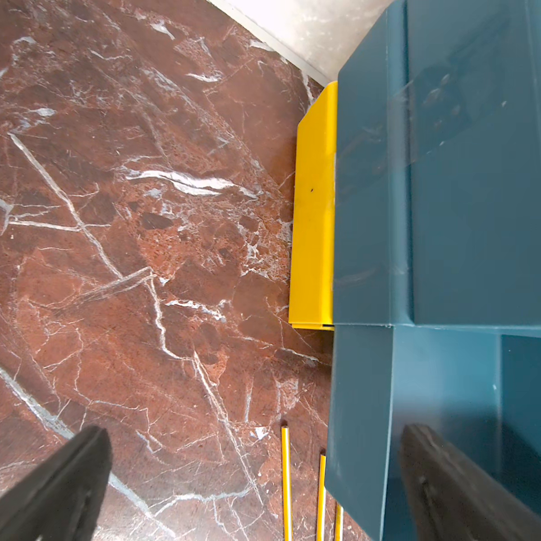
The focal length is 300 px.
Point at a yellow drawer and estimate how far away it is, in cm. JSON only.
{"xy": [313, 210], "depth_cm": 27.0}
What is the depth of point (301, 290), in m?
0.273
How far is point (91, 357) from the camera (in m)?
0.244
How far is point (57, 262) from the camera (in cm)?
24.7
